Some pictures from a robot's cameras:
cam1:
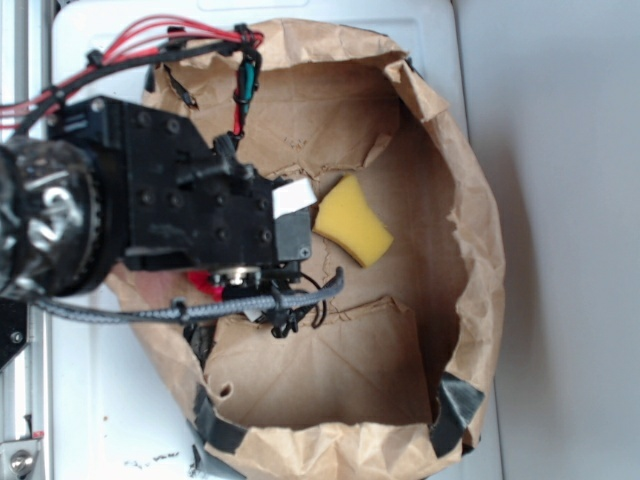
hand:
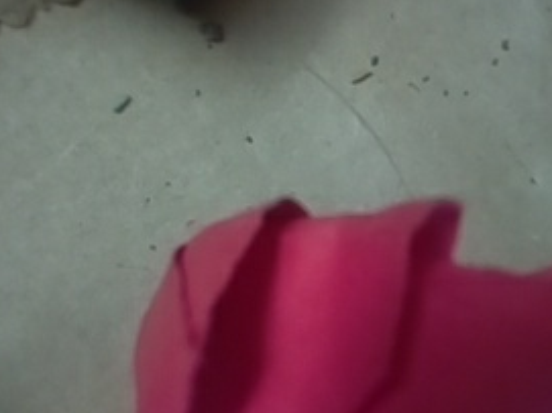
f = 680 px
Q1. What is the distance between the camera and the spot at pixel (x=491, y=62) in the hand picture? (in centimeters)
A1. about 7.2 centimetres

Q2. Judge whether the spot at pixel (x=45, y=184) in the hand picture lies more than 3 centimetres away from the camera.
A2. yes

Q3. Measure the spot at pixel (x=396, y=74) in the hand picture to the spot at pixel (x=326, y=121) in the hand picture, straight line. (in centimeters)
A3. about 0.9 centimetres

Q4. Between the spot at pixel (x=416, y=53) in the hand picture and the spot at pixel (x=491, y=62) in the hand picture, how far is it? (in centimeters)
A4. about 0.8 centimetres

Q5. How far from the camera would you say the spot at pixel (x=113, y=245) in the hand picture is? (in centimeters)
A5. about 7.3 centimetres

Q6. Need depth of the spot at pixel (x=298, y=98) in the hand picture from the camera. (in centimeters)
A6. about 7.3 centimetres

